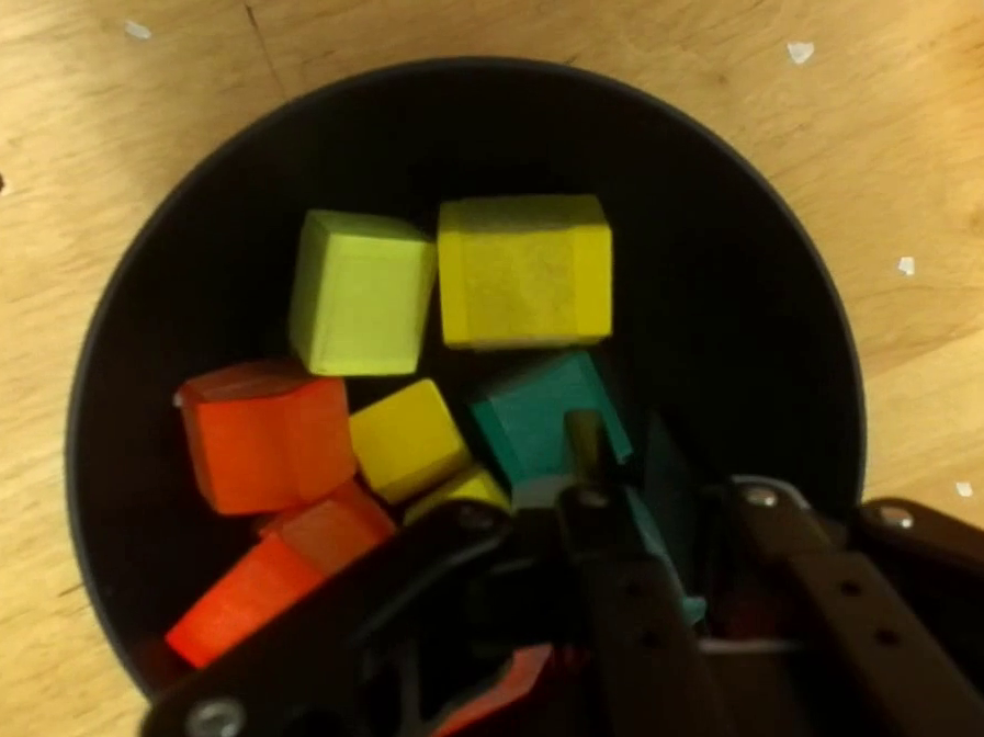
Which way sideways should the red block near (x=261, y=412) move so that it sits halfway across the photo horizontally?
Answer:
Right
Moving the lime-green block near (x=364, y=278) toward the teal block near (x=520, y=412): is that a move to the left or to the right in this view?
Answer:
Right
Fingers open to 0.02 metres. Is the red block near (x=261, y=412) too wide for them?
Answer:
Yes
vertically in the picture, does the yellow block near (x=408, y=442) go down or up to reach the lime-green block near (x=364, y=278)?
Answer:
Up
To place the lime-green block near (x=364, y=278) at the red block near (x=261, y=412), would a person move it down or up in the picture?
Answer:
Down
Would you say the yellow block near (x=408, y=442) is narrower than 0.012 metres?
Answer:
No
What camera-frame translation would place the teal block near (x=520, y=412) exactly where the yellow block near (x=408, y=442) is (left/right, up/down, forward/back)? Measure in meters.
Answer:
Left by 0.029 metres / down by 0.008 metres / forward by 0.000 metres
